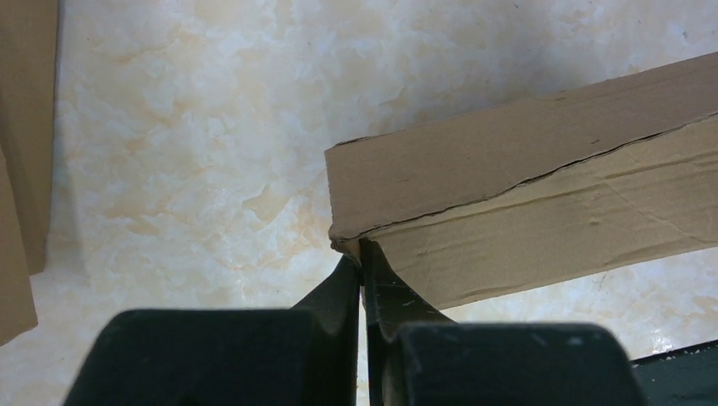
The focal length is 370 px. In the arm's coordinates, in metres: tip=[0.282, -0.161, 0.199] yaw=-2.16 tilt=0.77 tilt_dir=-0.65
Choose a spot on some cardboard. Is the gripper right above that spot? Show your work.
Cardboard: pixel (537, 192)
Where the gripper would land: (354, 205)
Gap right in the image ≈ 0.075 m
Gap up in the image ≈ 0.023 m
Image right, in the arm's axes = (cos(yaw), sin(yaw)) = (cos(-2.16), sin(-2.16)) = (-0.556, -0.831)
Image up, in the arm's axes = (-sin(yaw), cos(yaw)) = (0.831, -0.556)
Move = gap right × image right + gap up × image up = 0.075 × (-0.556, -0.831) + 0.023 × (0.831, -0.556) = (-0.023, -0.075) m
Goal = tip + move = (0.282, -0.161) + (-0.023, -0.075) = (0.259, -0.236) m
Length of the move = √((-0.023)² + (-0.075)²) = 0.078 m
Lined up (within 0.02 m)? 0.078 ≥ 0.02, so no
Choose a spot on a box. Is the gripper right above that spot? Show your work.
Box: pixel (28, 17)
Where the gripper would land: (354, 205)
Gap right in the image ≈ -0.245 m
Gap up in the image ≈ 0.148 m
Image right, in the arm's axes = (cos(yaw), sin(yaw)) = (cos(-2.16), sin(-2.16)) = (-0.556, -0.831)
Image up, in the arm's axes = (-sin(yaw), cos(yaw)) = (0.831, -0.556)
Move = gap right × image right + gap up × image up = -0.245 × (-0.556, -0.831) + 0.148 × (0.831, -0.556) = (0.259, 0.121) m
Goal = tip + move = (0.282, -0.161) + (0.259, 0.121) = (0.541, -0.040) m
Length of the move = √(0.259² + 0.121²) = 0.286 m
Lined up (within 0.02 m)? 0.286 ≥ 0.02, so no
